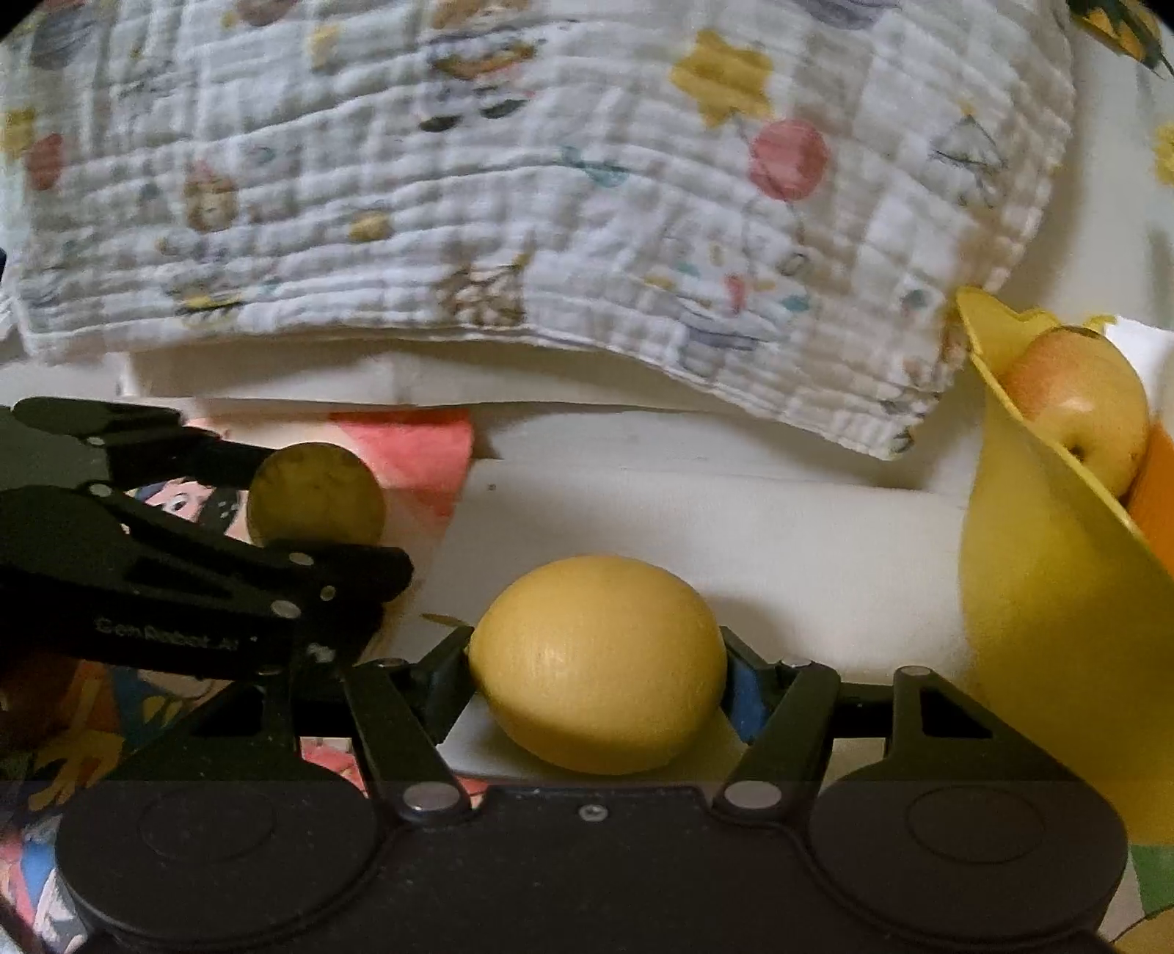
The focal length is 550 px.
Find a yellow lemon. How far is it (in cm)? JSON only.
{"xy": [596, 660], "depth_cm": 10.3}
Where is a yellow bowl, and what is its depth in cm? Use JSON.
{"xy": [1025, 531], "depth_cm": 10.3}
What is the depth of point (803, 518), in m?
0.210
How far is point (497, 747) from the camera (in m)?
0.141
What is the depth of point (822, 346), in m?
0.163
